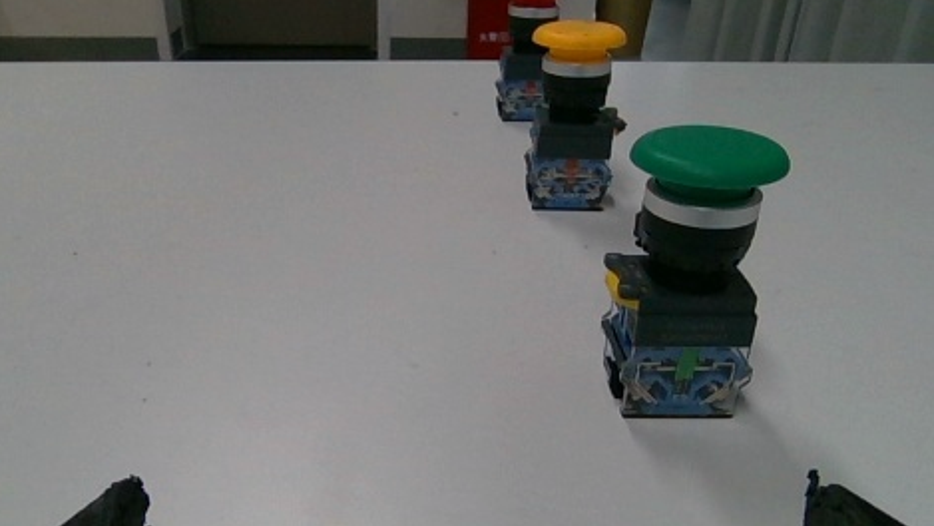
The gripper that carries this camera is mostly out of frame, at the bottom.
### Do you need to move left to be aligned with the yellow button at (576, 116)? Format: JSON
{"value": false}

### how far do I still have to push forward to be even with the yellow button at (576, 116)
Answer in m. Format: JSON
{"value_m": 0.264}

